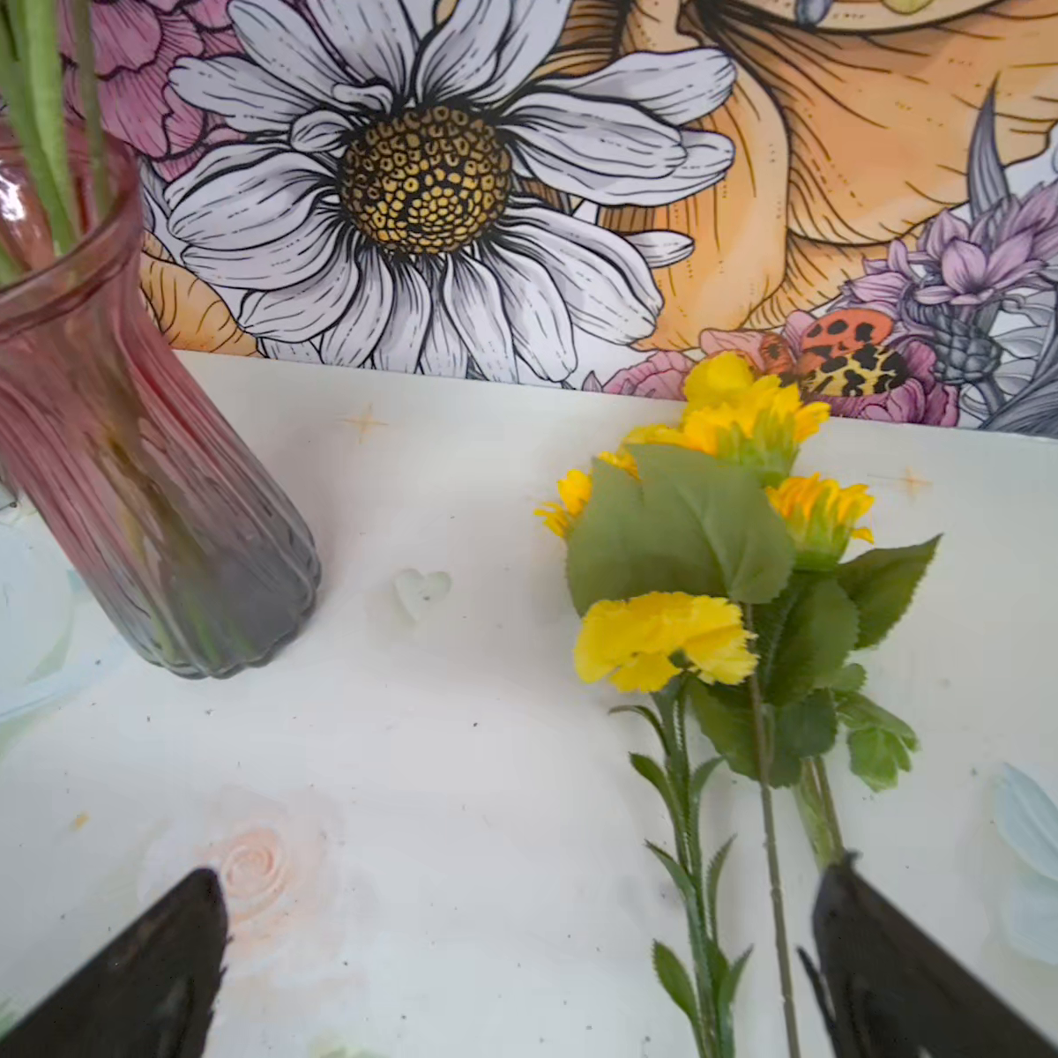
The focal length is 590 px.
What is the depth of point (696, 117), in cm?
30.6
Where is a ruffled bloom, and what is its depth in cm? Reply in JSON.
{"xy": [651, 633], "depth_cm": 24.0}
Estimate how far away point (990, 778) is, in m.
0.30
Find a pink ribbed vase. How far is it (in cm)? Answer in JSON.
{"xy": [182, 534], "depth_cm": 24.1}
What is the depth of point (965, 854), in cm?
28.7
